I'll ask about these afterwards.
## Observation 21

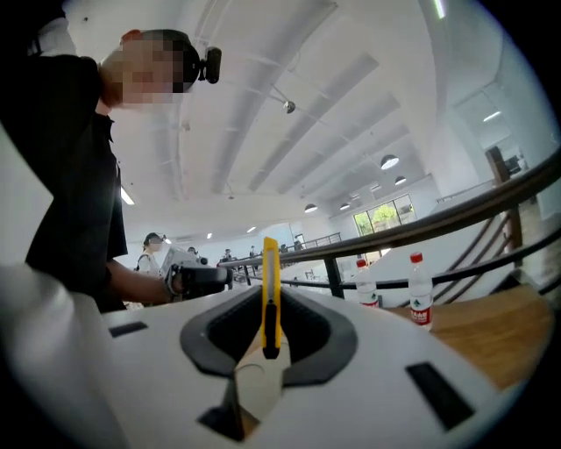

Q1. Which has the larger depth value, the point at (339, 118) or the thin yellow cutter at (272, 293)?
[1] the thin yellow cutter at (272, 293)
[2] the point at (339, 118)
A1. 2

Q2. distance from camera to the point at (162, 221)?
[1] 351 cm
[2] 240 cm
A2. 1

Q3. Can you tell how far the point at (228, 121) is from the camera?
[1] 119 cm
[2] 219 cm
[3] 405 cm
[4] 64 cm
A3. 2

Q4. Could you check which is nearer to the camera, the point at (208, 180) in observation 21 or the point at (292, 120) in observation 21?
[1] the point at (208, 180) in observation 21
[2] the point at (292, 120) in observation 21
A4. 2

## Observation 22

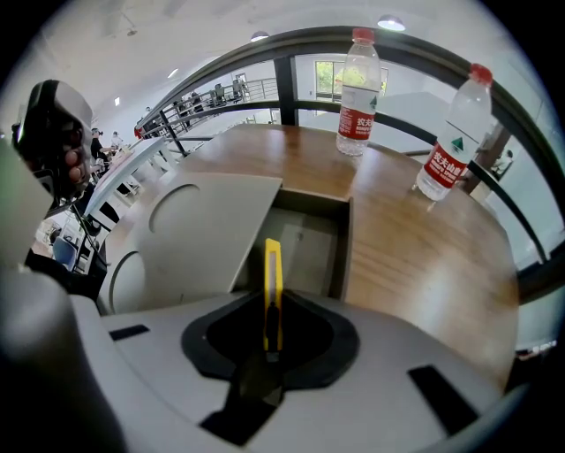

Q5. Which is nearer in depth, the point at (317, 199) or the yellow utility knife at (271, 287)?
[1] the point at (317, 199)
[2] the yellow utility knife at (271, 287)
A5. 2

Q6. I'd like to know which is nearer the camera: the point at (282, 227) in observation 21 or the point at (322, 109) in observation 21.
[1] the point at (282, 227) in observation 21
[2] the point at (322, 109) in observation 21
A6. 2

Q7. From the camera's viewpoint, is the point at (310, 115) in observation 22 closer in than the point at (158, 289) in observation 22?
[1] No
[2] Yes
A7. 1

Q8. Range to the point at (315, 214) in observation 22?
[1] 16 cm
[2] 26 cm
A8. 1

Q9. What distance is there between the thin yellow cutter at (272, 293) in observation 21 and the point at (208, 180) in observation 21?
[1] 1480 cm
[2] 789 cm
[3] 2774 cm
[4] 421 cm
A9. 4

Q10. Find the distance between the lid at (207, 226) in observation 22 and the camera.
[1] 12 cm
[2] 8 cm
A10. 1

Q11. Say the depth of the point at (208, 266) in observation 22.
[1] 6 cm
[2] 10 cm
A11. 2

